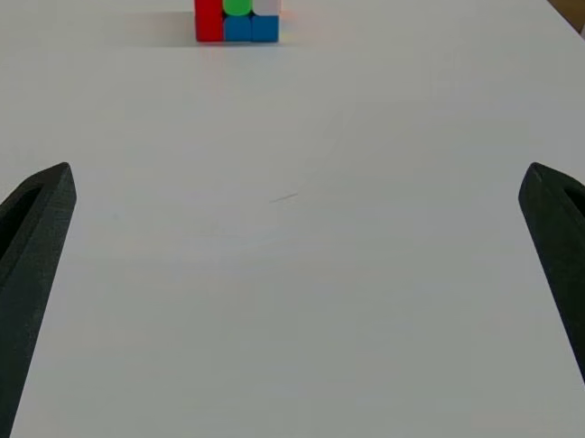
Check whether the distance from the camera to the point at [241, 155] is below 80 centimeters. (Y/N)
Y.
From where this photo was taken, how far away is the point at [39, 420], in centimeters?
21.2 centimeters from the camera.
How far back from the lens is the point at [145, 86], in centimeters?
I'd say 38.5 centimeters.
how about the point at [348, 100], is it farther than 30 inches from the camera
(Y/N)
N.
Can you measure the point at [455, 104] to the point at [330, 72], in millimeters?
About 87 millimeters apart.
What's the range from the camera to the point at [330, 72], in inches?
It's 16.0 inches away.
